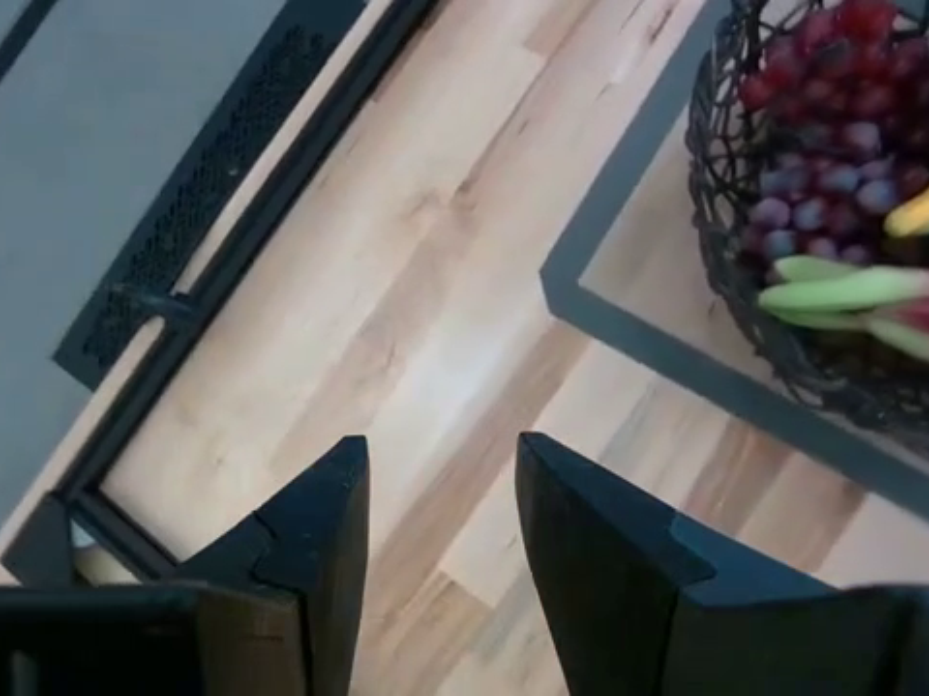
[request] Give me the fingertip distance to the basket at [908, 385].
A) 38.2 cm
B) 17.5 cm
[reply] A)
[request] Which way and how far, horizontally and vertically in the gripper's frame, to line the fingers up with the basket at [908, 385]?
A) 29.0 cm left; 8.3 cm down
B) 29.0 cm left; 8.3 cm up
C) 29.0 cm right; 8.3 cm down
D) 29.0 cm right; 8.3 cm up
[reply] C)
